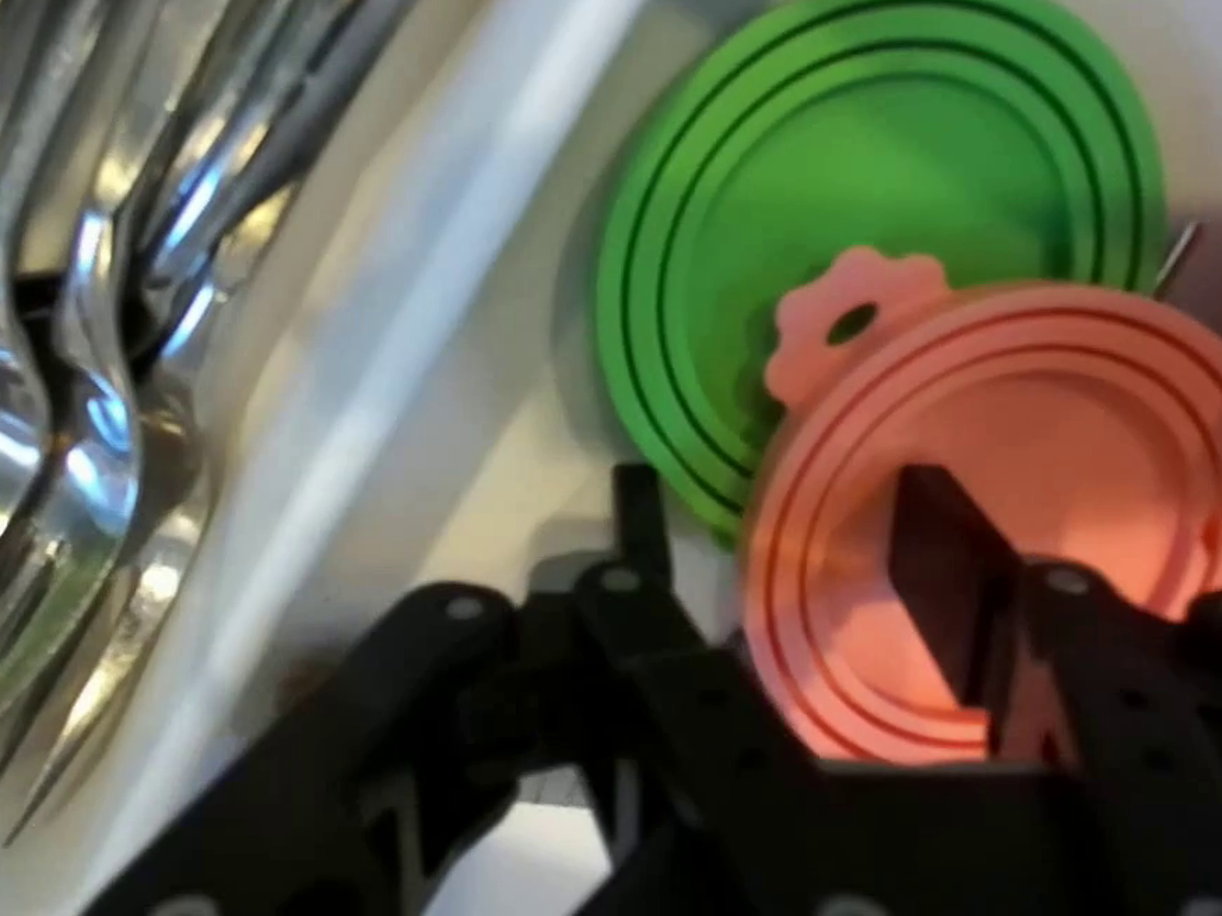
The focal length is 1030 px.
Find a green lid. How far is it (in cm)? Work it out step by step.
Pixel: (902, 120)
Opposite edges: (603, 360), (1110, 58)
Size in the image = √((1110 − 603)² + (360 − 58)²) = 590 px
Real size ≈ 8.1 cm
Depth = focal length × real size / size in the image = 1030 × 8.1 / 590 = 14.1 cm
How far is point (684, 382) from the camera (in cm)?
14.9
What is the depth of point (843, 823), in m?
0.08
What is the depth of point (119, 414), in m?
0.13
